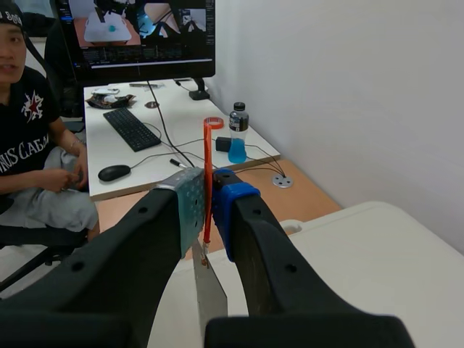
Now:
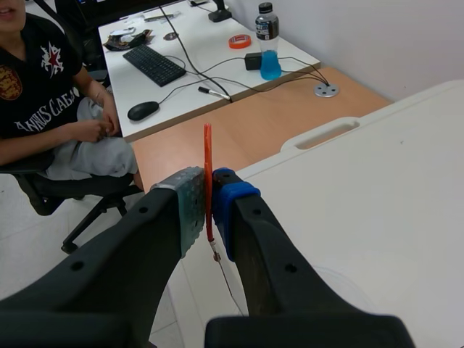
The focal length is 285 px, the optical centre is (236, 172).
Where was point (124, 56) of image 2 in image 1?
[104, 115]
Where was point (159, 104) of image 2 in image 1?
[130, 168]
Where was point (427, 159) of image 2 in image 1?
[349, 266]
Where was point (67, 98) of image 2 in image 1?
[39, 143]
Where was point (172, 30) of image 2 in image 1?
[154, 100]
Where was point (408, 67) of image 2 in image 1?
[347, 176]
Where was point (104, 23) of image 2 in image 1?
[93, 85]
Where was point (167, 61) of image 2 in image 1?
[145, 128]
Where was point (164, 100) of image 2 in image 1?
[136, 165]
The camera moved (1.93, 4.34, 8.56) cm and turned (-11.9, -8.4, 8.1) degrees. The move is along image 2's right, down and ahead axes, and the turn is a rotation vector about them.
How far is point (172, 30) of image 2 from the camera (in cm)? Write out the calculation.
In image 1: (154, 100)
Lens distortion: small
With the camera's turn undone = (154, 100) rotated by (11.9, 8.4, -8.1) degrees = (180, 47)
Shift in y = 47 - 30 = 17 px
Pixels from centre = 47 - 172 = -125 px
Depth = (focal length * move down - pixels from centre * move ahead) / shift = (285 * 4.34 - (-125) * 8.56) / 17 = (1236.9 - (-1070)) / 17 = 2306.9 / 17 = 135.7 cm
